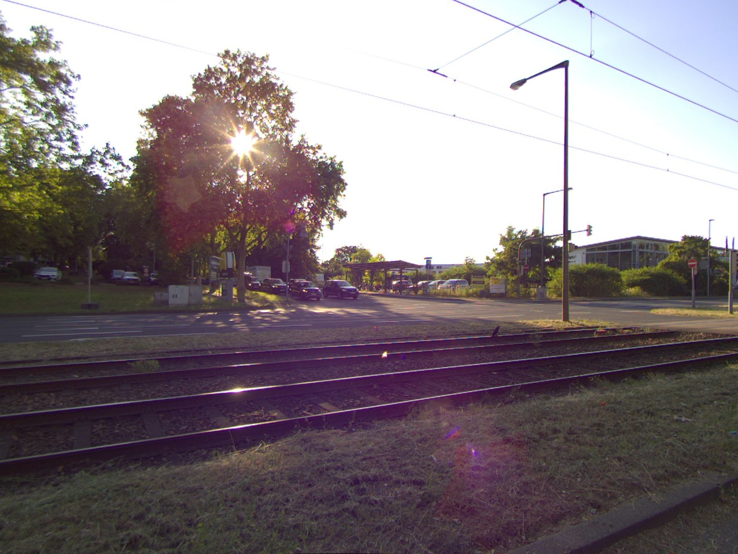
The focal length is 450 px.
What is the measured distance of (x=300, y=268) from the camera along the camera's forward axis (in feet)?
255

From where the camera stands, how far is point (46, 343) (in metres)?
9.19

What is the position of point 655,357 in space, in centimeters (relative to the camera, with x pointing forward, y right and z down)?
(999, 607, 163)

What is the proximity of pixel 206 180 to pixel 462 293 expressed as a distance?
979 inches

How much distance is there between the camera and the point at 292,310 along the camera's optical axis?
2395 cm

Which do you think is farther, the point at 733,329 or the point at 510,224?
the point at 510,224

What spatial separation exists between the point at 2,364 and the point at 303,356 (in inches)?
195

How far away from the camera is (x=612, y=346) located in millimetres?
10707

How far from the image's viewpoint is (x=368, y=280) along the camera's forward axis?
56880 millimetres

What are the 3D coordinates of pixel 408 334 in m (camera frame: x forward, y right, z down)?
(12.71, 1.10, 1.53)

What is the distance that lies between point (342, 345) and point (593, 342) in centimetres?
659

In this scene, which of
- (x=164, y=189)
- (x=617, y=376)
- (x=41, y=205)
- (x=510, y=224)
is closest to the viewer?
(x=617, y=376)

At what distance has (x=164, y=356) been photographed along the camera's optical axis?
8502 mm

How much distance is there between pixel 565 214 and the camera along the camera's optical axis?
727 inches

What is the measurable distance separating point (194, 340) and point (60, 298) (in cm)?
2001

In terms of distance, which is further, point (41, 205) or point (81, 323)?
point (41, 205)

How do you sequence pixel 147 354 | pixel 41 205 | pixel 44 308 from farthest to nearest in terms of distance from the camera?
pixel 41 205 > pixel 44 308 > pixel 147 354

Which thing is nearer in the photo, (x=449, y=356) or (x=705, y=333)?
(x=449, y=356)

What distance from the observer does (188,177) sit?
2978 cm

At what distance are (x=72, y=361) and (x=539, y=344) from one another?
1041 centimetres

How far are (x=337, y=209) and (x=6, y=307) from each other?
30.4 m

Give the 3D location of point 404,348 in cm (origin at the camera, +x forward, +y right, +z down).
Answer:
(1094, 84, 165)

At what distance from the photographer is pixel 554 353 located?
954 centimetres
